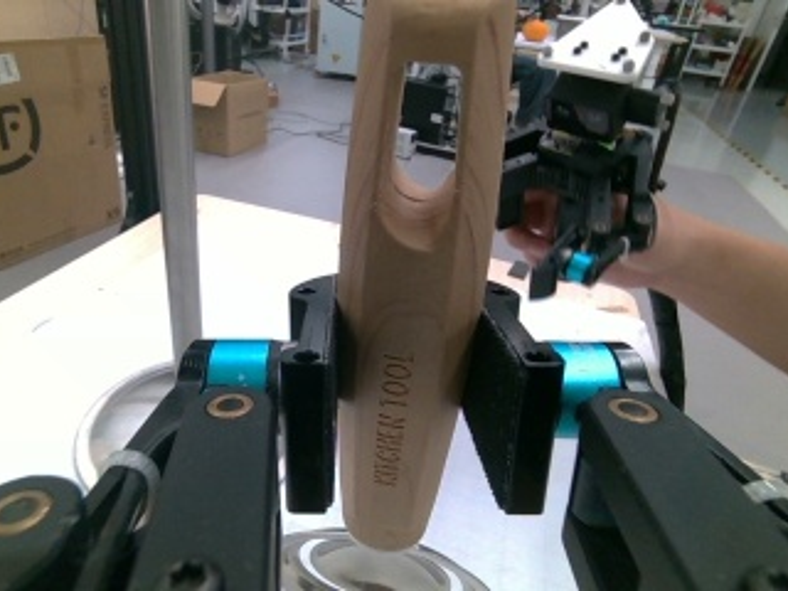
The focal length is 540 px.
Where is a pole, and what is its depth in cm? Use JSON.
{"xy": [173, 185], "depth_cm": 26.4}
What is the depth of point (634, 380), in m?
0.081
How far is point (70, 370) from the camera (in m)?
0.399
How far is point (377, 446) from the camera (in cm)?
10.4
